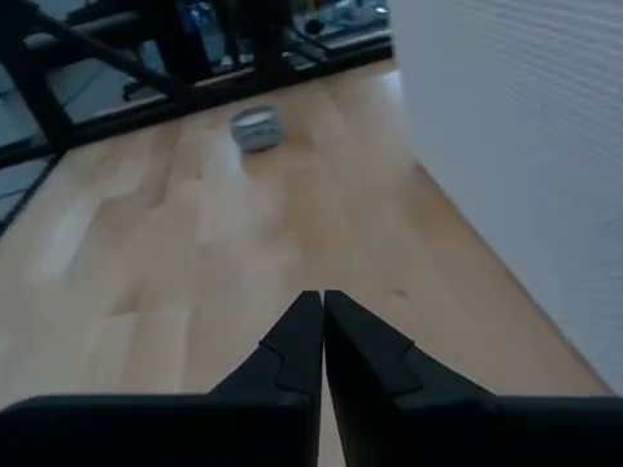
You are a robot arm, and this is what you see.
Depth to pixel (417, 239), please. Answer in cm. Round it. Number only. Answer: 32
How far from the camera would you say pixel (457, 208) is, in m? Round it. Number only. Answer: 0.33
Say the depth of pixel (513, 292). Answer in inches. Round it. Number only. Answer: 10
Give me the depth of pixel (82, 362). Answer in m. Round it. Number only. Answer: 0.28
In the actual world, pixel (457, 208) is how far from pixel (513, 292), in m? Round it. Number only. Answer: 0.09
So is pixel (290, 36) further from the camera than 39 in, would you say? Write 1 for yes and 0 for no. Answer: 0
